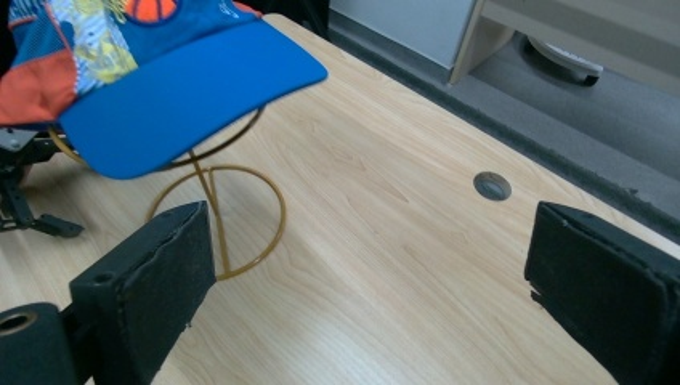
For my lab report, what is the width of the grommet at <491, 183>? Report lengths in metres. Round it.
Approx. 0.05 metres.

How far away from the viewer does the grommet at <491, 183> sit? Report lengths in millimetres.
Approx. 460 millimetres.

